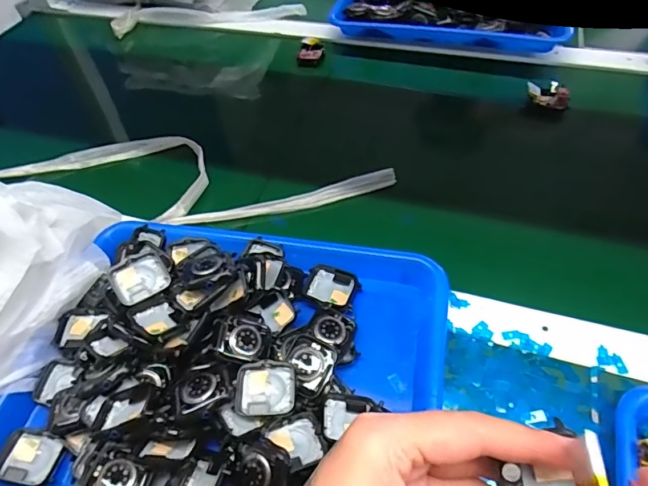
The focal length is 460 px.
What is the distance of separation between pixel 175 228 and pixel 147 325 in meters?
0.112

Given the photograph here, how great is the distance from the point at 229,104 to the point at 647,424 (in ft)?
7.424

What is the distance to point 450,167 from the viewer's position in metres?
1.100

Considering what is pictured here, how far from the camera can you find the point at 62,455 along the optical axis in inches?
13.36

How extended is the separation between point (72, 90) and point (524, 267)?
86.5 cm

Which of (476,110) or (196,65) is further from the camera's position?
(476,110)

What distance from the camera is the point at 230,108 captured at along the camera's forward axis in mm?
2347

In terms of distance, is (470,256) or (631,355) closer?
(631,355)

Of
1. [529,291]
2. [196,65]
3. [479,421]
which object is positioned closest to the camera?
[479,421]

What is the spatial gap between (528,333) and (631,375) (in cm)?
7.8

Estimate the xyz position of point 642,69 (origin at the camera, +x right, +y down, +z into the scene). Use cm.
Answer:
(40.5, -22.1, 58.2)

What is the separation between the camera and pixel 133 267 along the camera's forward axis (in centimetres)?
38.1

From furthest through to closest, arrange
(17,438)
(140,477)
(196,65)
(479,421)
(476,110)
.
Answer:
(476,110) > (196,65) > (17,438) > (140,477) > (479,421)

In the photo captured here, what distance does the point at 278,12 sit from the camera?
0.740 m

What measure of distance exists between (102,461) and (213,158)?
7.369 feet

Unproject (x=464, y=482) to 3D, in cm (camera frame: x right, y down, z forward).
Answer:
(6.3, 10.8, 20.5)

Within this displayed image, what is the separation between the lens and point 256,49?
33.49 inches

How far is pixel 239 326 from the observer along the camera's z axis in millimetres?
353

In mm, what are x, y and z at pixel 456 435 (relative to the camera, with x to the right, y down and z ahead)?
(52, 76, 180)

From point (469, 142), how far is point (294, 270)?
78.6 cm

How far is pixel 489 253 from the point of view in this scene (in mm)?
547

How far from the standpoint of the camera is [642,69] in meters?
0.582

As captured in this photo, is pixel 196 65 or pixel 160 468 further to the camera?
pixel 196 65
